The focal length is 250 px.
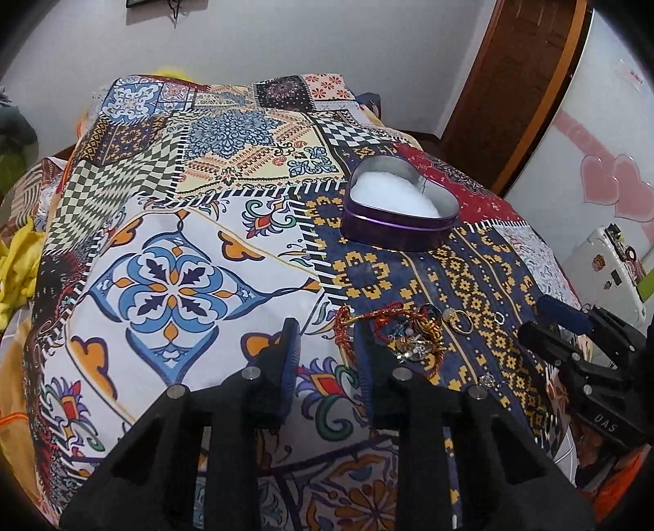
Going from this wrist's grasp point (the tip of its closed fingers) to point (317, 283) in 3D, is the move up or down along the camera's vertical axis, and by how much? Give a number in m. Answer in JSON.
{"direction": "up", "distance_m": 0.022}

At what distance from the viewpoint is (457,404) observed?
2.37 inches

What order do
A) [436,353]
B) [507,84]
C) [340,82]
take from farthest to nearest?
[507,84] → [340,82] → [436,353]

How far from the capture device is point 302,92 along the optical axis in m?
0.570

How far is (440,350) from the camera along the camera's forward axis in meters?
0.141

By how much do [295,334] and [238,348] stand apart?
0.093ft

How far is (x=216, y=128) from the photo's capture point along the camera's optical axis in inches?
10.27

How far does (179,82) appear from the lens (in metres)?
0.430

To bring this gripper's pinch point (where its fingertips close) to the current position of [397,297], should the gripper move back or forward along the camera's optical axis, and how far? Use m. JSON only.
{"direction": "forward", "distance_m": 0.035}

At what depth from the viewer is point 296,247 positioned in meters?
0.185

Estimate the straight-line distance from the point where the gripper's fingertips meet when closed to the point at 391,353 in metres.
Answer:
0.047

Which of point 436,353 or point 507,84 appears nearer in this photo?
point 436,353

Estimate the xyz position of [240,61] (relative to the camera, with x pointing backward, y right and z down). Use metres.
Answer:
(-0.920, -0.452, -1.044)

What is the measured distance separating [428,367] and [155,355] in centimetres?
14.8

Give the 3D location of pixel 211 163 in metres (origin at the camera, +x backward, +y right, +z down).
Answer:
(-0.225, -0.120, -0.104)

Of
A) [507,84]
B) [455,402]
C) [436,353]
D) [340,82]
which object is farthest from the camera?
[507,84]

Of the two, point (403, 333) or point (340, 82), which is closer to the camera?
point (403, 333)

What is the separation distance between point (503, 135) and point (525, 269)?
1.787 m

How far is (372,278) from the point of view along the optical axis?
173 mm

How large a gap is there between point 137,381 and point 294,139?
0.281m

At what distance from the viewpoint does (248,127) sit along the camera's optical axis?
268mm

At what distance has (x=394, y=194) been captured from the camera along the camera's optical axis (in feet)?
0.683

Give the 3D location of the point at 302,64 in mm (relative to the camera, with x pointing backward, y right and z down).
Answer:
(-1071, -143, -1111)

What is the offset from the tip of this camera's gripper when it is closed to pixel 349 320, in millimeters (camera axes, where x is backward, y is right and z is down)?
(-18, 13, -1)

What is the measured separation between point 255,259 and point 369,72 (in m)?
1.649

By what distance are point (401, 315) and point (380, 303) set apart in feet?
0.053
